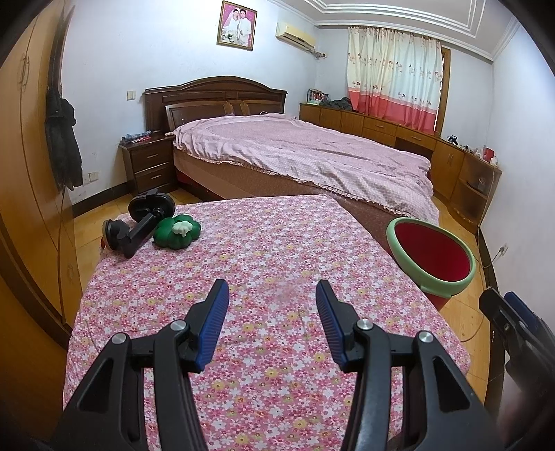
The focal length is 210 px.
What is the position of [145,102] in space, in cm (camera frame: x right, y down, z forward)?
(-120.3, -118.2, 144.7)

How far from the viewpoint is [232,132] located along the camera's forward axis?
1.63 metres

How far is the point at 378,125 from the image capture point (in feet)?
8.45

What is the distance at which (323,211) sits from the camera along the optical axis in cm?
51.3

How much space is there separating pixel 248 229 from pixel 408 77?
3.54 metres

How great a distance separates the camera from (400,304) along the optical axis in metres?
0.28

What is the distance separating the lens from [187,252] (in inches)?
14.07

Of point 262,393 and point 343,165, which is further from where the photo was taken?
point 343,165

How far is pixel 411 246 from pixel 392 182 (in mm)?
500

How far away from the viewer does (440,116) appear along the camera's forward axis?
2123mm

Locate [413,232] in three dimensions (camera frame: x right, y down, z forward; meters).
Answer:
(0.371, 0.009, 0.486)

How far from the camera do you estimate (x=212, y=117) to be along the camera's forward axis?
6.472ft

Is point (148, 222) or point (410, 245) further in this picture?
point (410, 245)

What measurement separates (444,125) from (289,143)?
2.66 metres

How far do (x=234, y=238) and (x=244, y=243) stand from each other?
0.081ft

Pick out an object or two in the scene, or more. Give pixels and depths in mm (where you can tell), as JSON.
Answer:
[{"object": "bed", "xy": [305, 153]}, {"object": "worktop", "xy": [271, 250], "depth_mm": 378}]

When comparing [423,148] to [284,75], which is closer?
[423,148]

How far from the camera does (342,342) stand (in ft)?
0.23
